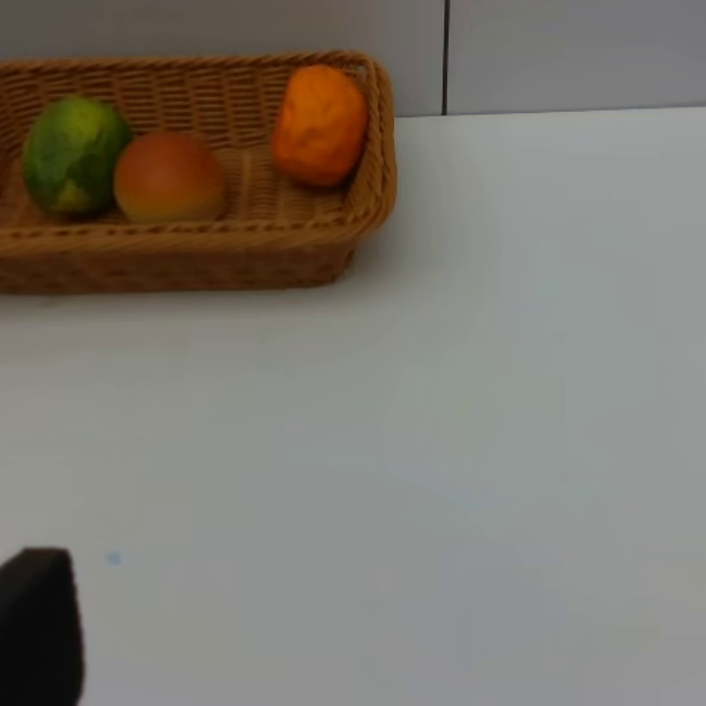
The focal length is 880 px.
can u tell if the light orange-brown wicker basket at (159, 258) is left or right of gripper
Left.
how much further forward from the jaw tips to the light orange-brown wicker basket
15.5 inches.
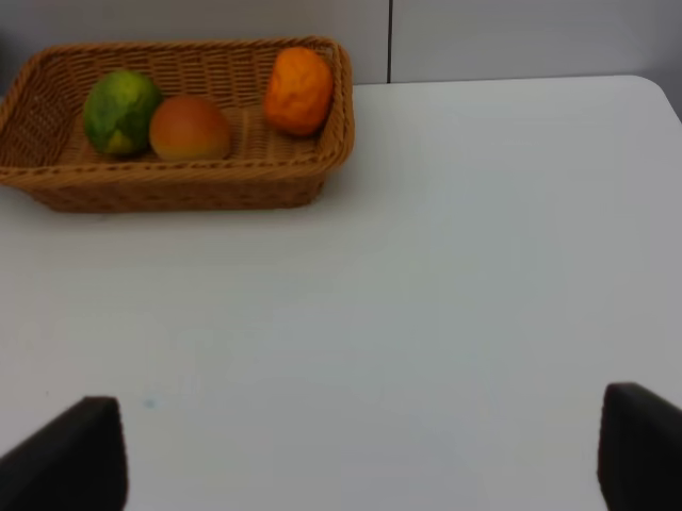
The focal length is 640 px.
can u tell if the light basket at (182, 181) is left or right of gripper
Left.
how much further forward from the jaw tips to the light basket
14.8 inches.
